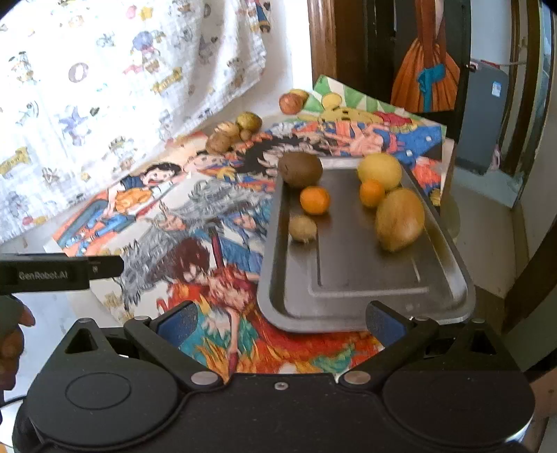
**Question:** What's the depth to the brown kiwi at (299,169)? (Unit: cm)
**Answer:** 33.3 cm

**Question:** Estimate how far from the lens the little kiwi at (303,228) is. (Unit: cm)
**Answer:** 27.1 cm

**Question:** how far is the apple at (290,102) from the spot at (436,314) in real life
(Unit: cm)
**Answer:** 60.2 cm

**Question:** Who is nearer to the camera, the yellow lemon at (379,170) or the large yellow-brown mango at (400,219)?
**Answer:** the large yellow-brown mango

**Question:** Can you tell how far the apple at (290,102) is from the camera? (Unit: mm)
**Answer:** 606 mm

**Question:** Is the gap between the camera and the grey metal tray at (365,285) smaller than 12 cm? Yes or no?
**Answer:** no

